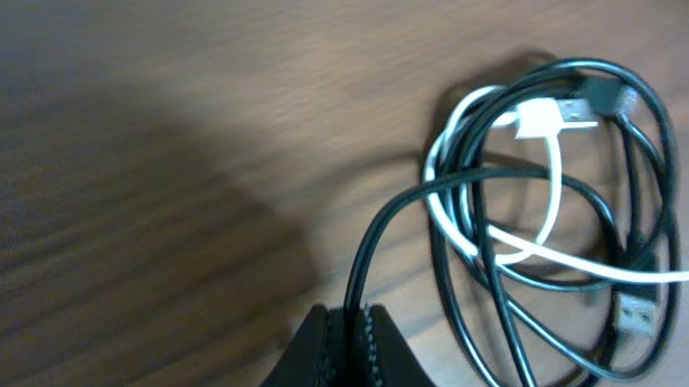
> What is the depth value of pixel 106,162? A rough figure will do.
It's 10 centimetres away.
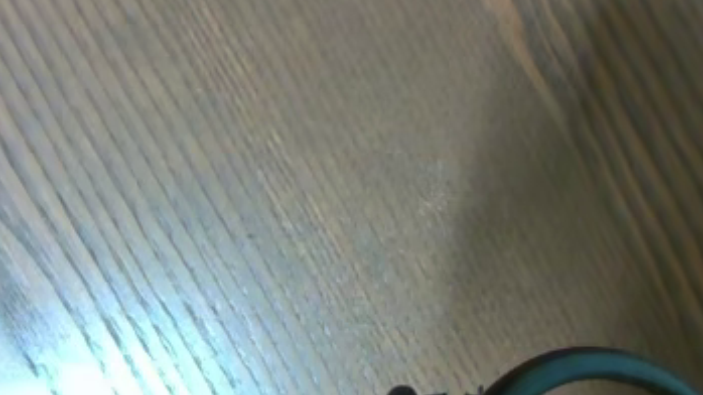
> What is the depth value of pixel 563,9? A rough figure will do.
It's 24 centimetres away.
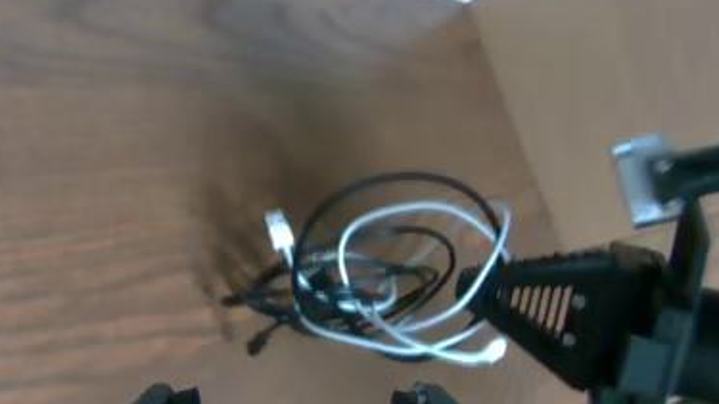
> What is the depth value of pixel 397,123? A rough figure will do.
It's 70 centimetres away.
